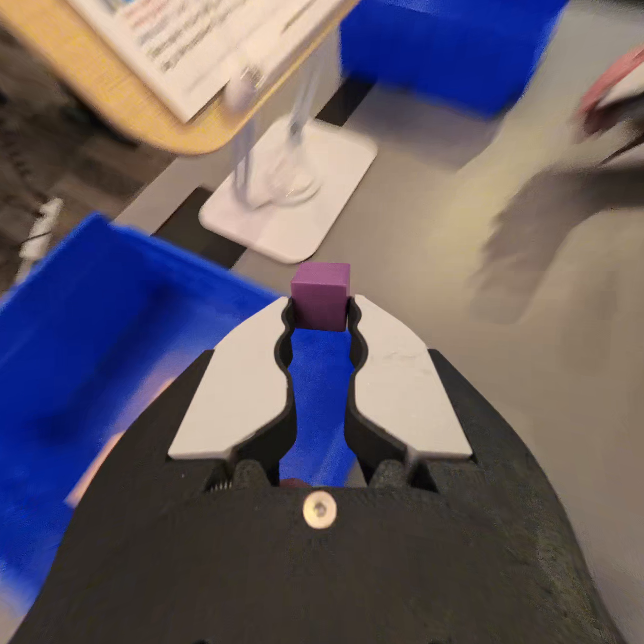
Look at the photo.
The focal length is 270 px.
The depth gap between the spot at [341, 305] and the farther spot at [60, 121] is 1400 mm.
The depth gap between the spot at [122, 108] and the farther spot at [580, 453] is 104 mm.
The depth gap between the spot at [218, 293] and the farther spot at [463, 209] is 94 mm.
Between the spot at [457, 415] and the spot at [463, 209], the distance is 364 mm.
